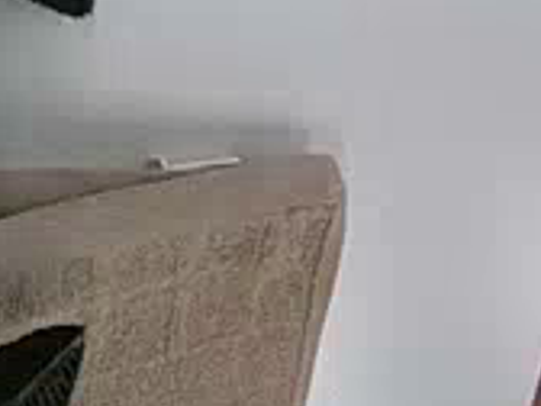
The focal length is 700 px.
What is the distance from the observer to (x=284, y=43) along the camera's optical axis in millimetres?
231

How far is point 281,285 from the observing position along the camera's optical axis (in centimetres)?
24.9

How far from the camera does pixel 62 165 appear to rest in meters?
0.204

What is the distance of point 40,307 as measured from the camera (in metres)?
0.195

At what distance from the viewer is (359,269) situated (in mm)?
293

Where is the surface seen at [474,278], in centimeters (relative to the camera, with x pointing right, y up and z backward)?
(10.3, -3.8, -34.5)

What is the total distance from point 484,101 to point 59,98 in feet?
0.607

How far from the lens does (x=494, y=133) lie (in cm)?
31.2

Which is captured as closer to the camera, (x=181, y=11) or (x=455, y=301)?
(x=181, y=11)

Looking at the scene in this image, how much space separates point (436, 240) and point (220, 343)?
4.73 inches

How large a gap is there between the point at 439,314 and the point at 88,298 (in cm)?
19.1

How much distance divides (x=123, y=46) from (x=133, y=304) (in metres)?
0.076

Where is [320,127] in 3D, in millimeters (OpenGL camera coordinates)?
(19, 28, -253)

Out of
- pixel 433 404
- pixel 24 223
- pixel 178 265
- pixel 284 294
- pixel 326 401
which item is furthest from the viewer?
pixel 433 404

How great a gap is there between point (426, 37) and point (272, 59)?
2.87 inches

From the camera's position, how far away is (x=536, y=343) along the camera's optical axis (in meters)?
0.407

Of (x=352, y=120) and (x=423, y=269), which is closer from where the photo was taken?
(x=352, y=120)

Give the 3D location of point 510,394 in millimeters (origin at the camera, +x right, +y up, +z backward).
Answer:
(144, -115, -409)

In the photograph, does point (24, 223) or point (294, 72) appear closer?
point (24, 223)

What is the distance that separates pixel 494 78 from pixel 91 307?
195mm

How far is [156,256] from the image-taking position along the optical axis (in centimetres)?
21.2

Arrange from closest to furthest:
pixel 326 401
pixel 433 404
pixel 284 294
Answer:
pixel 284 294 < pixel 326 401 < pixel 433 404

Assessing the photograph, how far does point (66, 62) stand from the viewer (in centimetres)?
19.4
